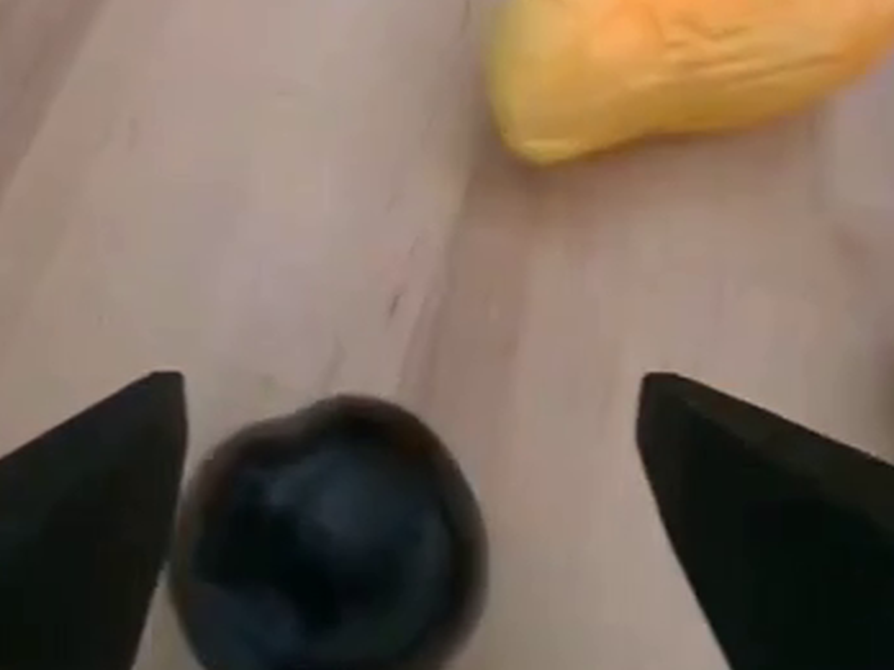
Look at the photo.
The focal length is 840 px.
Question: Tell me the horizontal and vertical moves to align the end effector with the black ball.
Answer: Left 13 millimeters, down 33 millimeters.

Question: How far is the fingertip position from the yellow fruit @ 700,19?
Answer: 129 millimeters.

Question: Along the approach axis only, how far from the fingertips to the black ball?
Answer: 13 millimeters.

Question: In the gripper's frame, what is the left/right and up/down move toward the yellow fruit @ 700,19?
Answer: Right 70 millimeters, up 46 millimeters.

